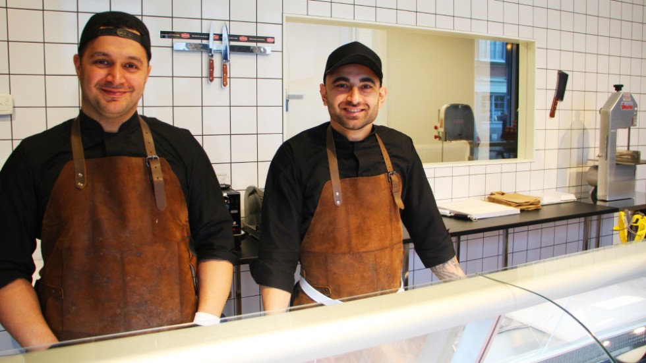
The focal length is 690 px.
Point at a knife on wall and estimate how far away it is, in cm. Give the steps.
Location: (225, 55)
Opposite edges: (225, 23), (225, 86)
Size in pixels = 86 - 23 = 63 px
Real size ≈ 30.4 cm
Distance from the camera = focal length * real size / size in pixels = 690 * 30.4 / 63 = 333.0 cm
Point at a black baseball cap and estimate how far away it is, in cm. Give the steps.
Location: (116, 29)
Opposite edges: (85, 26), (149, 33)
Size in pixels = sqrt((149 - 85)^2 + (33 - 26)^2) = 64 px
Real size ≈ 18.6 cm
Distance from the camera = focal length * real size / size in pixels = 690 * 18.6 / 64 = 200.5 cm
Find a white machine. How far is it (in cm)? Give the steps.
Location: (608, 155)
Opposite edges: (611, 199), (620, 84)
Size in pixels = sqrt((620 - 611)^2 + (199 - 84)^2) = 115 px
Real size ≈ 72.7 cm
Distance from the camera = focal length * real size / size in pixels = 690 * 72.7 / 115 = 436.2 cm
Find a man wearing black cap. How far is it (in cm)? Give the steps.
Location: (347, 197)
Opposite edges: (331, 302), (369, 49)
Size in pixels = sqrt((369 - 331)^2 + (302 - 49)^2) = 256 px
Real size ≈ 86.8 cm
Distance from the camera = focal length * real size / size in pixels = 690 * 86.8 / 256 = 234.0 cm
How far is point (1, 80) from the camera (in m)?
2.974
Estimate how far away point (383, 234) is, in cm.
238.0
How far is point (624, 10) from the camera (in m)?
4.850
